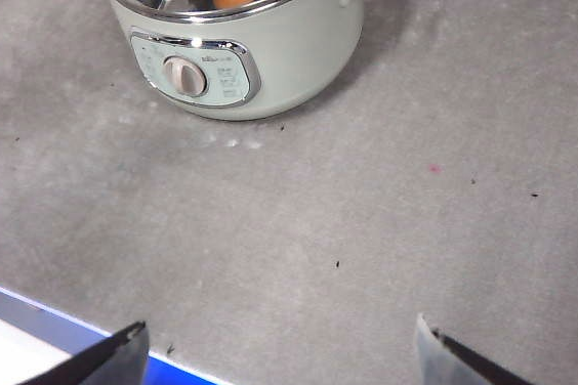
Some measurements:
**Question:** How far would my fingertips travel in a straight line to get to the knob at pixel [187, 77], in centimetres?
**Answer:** 34.3

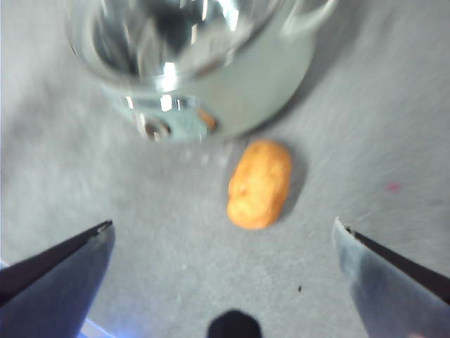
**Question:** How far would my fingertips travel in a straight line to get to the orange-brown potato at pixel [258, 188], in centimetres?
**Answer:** 17.5

